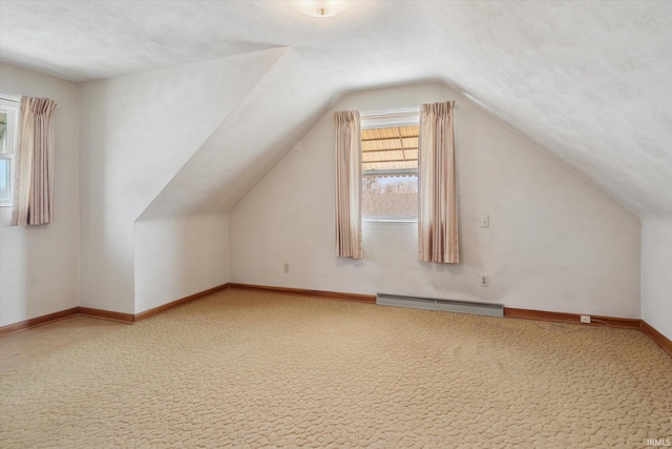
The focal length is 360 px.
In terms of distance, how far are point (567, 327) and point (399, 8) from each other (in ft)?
10.4

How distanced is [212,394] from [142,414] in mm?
395

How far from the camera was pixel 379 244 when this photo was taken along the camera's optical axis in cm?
429

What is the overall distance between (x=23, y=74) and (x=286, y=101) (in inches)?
98.4

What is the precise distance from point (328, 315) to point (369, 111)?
2408 mm

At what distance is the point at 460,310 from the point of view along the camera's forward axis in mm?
3891

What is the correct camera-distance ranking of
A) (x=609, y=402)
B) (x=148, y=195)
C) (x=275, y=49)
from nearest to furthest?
(x=609, y=402)
(x=275, y=49)
(x=148, y=195)

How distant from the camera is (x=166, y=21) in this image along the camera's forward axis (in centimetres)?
249

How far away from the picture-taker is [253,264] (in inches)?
193

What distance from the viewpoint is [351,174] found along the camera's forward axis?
167 inches

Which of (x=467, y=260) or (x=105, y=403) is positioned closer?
(x=105, y=403)

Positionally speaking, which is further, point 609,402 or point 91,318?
point 91,318

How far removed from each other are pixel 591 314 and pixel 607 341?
1.60 ft

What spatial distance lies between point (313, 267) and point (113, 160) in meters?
2.53

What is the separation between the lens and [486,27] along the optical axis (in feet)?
6.71

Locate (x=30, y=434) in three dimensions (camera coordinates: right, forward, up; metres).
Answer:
(-1.62, 1.89, -1.12)

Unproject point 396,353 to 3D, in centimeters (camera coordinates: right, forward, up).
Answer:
(49, 287, -104)

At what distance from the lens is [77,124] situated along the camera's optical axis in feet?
12.8

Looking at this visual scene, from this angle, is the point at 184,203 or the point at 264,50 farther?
the point at 184,203

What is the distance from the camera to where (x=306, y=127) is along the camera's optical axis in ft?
14.6

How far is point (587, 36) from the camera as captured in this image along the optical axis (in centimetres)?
151

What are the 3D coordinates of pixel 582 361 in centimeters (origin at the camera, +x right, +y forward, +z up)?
(185, 268, -103)

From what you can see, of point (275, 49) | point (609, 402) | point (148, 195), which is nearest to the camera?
point (609, 402)
